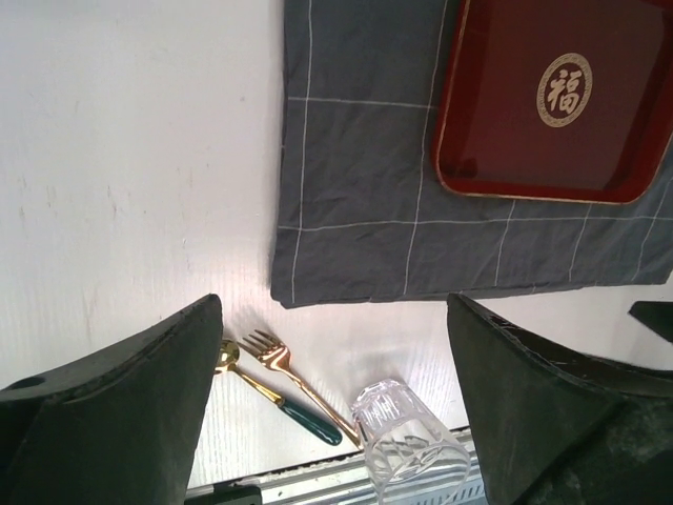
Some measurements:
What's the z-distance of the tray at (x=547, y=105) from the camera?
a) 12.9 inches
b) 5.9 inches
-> a)
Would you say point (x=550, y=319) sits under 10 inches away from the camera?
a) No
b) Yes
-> a)
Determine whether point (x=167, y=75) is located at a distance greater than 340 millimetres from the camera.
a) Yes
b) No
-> b)
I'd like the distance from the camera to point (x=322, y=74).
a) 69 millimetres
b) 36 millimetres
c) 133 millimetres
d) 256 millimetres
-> d)
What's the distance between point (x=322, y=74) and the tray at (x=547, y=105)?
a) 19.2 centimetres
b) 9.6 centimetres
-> a)
